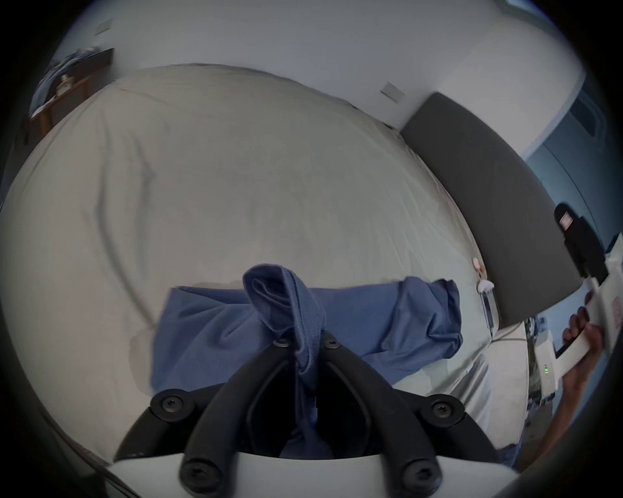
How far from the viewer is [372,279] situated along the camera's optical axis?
28.9 centimetres

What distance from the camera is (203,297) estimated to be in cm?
16.7

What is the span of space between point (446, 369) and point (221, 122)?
74.8cm

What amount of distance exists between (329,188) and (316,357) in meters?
0.328

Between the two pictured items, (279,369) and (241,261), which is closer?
(279,369)

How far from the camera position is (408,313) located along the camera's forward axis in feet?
0.829

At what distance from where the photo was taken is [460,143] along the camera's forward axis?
0.723 m

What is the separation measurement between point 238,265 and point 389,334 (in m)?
0.225

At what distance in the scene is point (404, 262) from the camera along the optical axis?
0.351 metres

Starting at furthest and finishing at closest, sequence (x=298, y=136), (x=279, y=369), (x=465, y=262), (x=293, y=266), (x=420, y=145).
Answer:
(x=420, y=145) > (x=465, y=262) > (x=298, y=136) > (x=293, y=266) > (x=279, y=369)

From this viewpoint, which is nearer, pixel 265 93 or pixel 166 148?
pixel 166 148

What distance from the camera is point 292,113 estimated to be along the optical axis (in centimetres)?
50.1

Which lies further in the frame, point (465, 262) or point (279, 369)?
point (465, 262)

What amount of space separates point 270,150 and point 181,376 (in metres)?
0.397

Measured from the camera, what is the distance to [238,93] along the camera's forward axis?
1.505 ft

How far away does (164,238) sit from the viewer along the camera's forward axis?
17.9cm

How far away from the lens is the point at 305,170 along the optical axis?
1.164ft

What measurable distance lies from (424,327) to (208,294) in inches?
12.00

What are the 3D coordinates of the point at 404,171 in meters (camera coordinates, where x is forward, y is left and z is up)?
(0.659, -0.384, 0.326)

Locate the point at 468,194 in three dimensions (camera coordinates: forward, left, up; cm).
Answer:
(71.5, -82.7, 29.7)

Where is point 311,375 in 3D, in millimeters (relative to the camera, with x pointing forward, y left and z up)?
(80, 0, -63)

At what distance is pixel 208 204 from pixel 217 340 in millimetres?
178

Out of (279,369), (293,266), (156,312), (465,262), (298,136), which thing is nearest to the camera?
(279,369)
